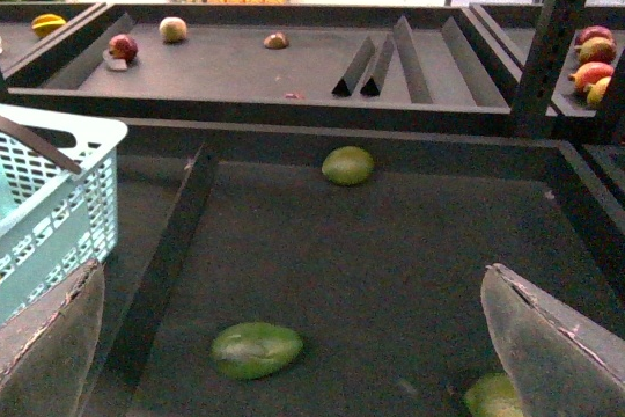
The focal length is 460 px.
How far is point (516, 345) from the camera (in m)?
0.09
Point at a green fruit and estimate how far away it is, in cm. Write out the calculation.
Location: (256, 351)
Edge pixels: (215, 363), (297, 333)
Size in pixels = sqrt((297 - 215)^2 + (363 - 333)^2) = 87 px
Real size: about 9.6 cm
Depth = focal length * real size / size in pixels = 460 * 9.6 / 87 = 50.8 cm
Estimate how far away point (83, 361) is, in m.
0.09
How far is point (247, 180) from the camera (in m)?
0.85
